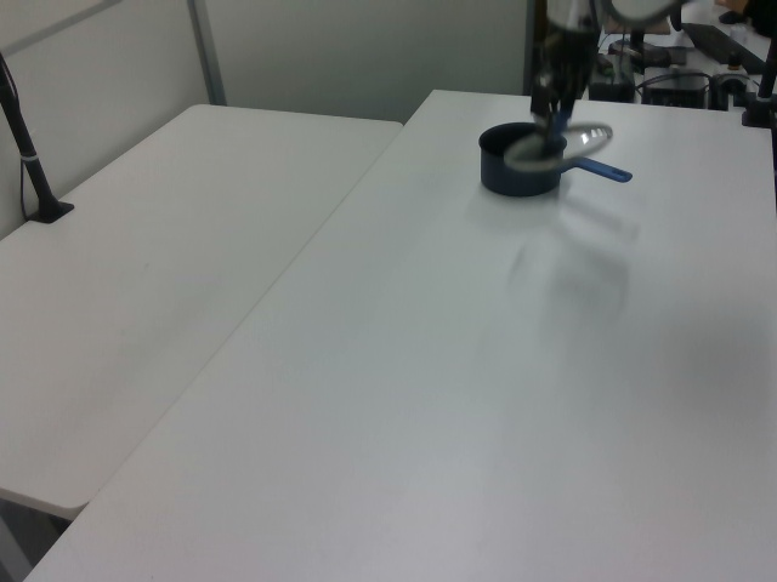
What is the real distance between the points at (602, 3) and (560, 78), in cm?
18.5
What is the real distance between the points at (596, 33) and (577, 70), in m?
0.073
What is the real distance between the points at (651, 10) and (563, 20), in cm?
16.3
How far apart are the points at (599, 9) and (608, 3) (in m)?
0.114
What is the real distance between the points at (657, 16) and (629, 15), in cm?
3.3
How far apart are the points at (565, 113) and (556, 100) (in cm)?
8.8
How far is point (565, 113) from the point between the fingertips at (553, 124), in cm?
3.2
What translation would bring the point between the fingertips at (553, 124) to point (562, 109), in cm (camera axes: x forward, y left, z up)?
1.1, -1.8, 2.6
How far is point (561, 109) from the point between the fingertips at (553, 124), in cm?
3.4
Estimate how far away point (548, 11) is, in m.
1.049
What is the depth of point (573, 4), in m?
1.004
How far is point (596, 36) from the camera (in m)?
1.052
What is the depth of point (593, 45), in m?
1.060
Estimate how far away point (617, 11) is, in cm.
90.0
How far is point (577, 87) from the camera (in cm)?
114.6
